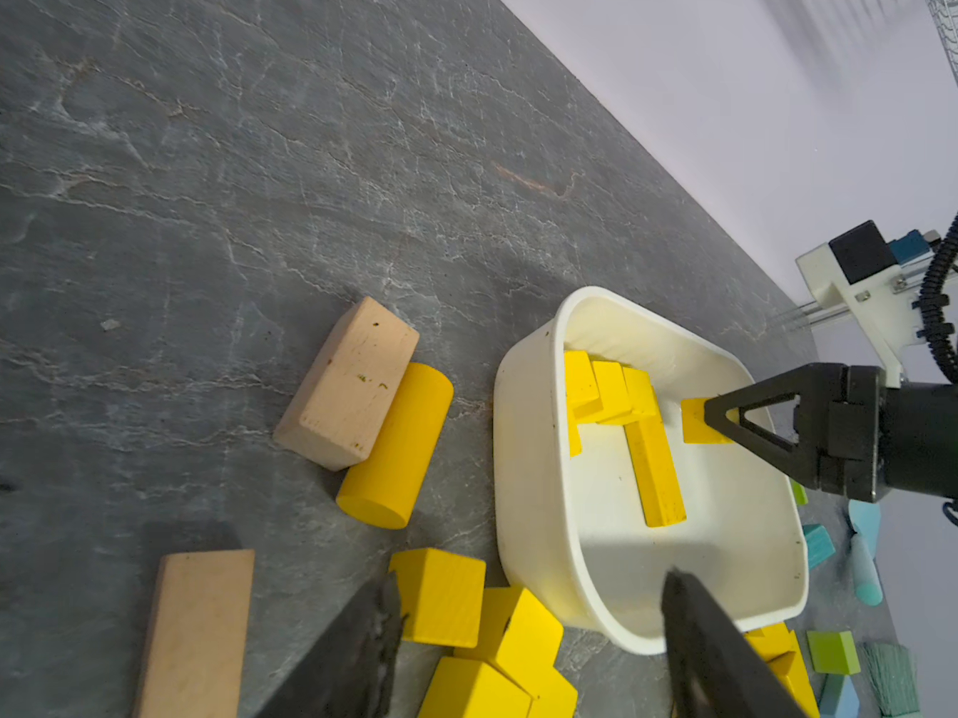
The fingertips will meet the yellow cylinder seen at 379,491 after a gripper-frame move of 5 cm left, 4 cm down and 7 cm forward.
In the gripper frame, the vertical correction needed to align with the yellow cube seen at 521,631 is 11 cm down.
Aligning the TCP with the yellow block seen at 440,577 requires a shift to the left.
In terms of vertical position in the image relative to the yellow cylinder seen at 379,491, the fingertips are further down.
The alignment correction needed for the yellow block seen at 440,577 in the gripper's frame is 3 cm left and 7 cm down.
